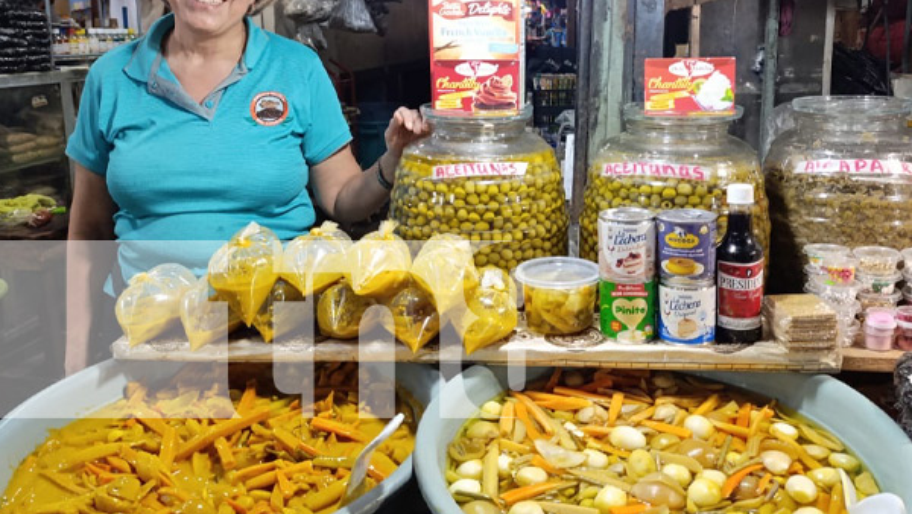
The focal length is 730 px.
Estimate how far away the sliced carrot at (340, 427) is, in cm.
121.3
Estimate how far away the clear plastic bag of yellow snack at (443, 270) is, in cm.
118.5
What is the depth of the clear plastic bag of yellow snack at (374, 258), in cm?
117.6
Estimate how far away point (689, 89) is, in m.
1.393
